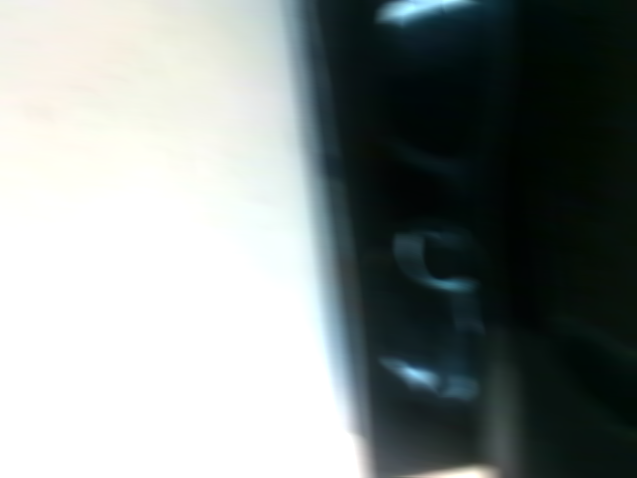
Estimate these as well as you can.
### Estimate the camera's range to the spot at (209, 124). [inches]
8.0 inches.

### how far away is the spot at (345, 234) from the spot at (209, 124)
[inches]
2.4 inches.

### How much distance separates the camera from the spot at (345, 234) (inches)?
7.2 inches.

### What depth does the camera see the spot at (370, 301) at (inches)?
7.0 inches.

